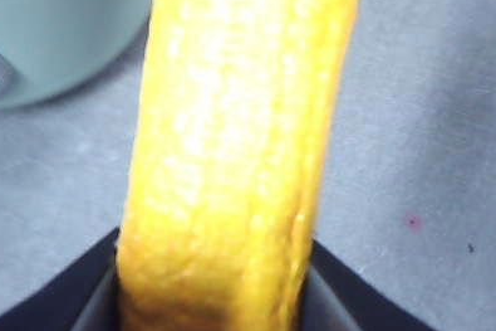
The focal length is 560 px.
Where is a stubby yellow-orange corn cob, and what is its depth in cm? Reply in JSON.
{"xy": [242, 102], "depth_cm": 10.8}
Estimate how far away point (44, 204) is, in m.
0.39
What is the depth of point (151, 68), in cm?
11.4
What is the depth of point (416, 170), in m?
0.38
